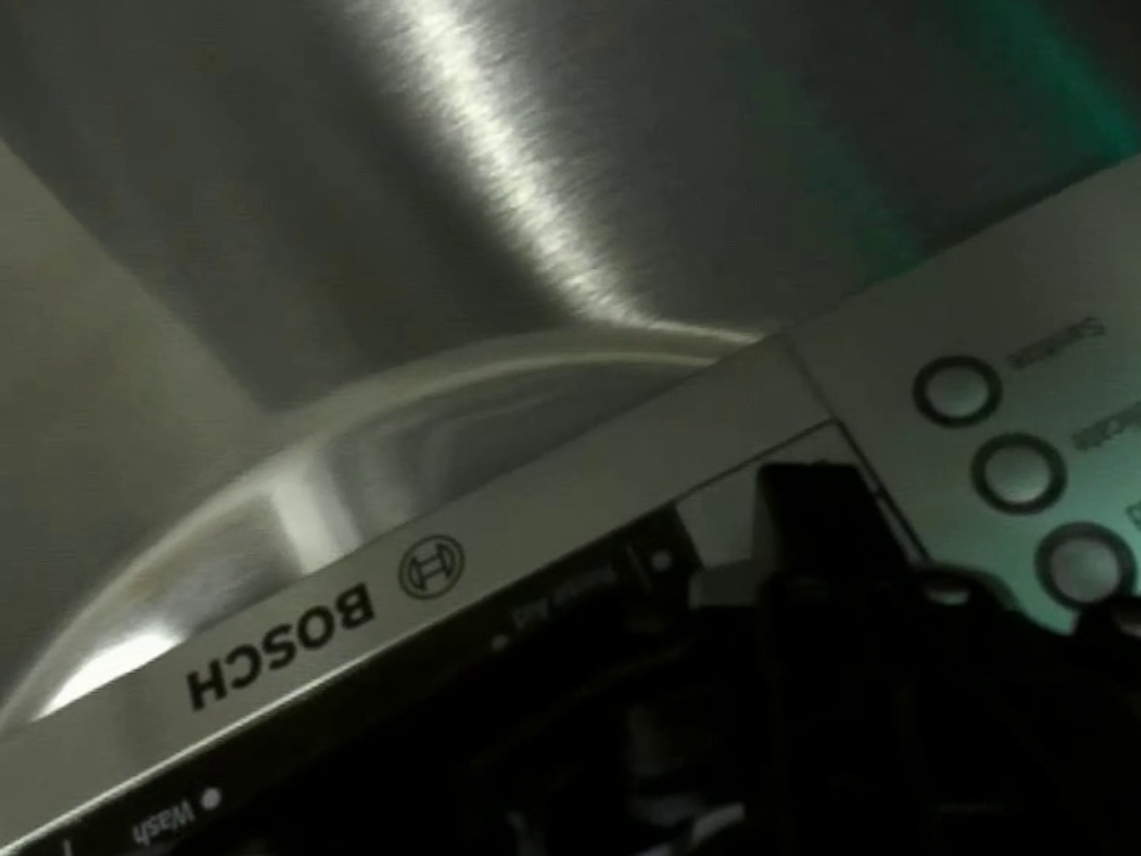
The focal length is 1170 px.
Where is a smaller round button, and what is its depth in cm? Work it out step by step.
Location: (956, 391)
Opposite edges: (913, 391), (999, 391)
Size in the image = 999 - 913 = 86 px
Real size: about 1.3 cm
Distance from the camera = focal length * real size / size in the image = 1170 * 1.3 / 86 = 17.7 cm
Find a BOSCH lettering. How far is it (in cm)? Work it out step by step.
Location: (235, 670)
Opposite edges: (188, 693), (370, 600)
Size in the image = sqrt((370 - 188)^2 + (693 - 600)^2) = 204 px
Real size: about 3.4 cm
Distance from the camera = focal length * real size / size in the image = 1170 * 3.4 / 204 = 19.5 cm
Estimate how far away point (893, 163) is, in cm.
23.4
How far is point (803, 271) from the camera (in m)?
0.226
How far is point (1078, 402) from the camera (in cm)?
17.8
